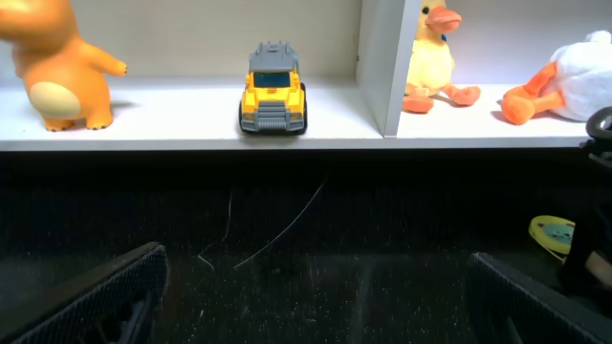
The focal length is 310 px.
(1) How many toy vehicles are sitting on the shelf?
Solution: There is one toy vehicle on the shelf.
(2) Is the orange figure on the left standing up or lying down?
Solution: The orange figure is standing upright.
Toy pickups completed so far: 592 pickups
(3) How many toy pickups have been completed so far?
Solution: 592 pickups
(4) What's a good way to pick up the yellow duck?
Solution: Grip it gently around the body.
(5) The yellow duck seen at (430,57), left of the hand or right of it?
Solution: Right
